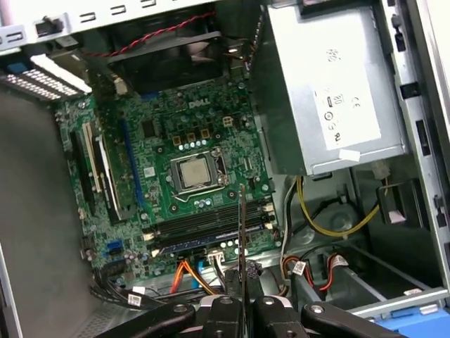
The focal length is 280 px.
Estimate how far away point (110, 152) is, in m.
0.284
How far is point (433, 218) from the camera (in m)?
0.201
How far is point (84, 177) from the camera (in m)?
0.346
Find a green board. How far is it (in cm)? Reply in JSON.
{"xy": [202, 119], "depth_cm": 35.1}
